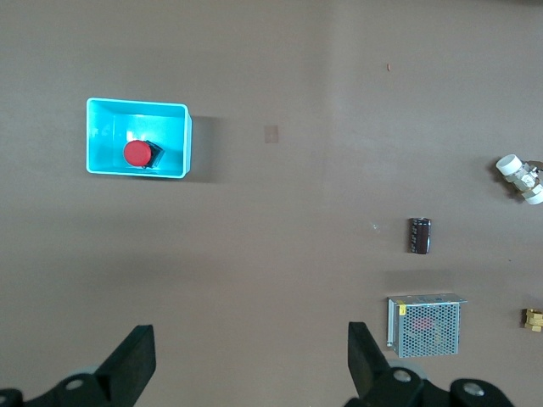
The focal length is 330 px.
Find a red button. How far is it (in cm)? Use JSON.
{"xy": [138, 153], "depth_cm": 47.3}
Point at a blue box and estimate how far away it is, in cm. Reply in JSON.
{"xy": [115, 122], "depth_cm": 54.2}
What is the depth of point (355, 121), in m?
0.568
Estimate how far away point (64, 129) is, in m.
0.539
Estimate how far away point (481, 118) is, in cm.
58.0
